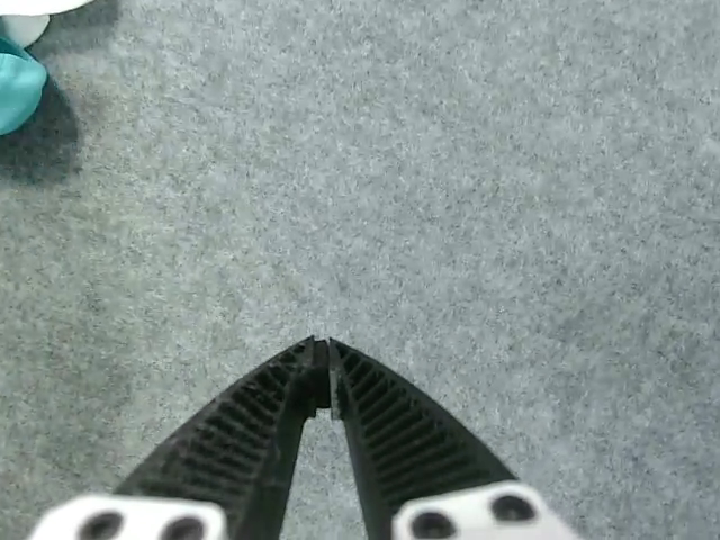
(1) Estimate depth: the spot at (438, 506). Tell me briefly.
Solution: Depth: 7.6 centimetres.
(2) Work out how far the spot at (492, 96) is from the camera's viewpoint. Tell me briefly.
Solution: Somewhere near 27.0 centimetres.
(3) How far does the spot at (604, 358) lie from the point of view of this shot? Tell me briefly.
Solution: Estimated at 26.8 centimetres.
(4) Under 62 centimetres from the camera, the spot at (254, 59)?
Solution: Yes.
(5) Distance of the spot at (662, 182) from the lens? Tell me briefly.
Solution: Close to 26.3 centimetres.
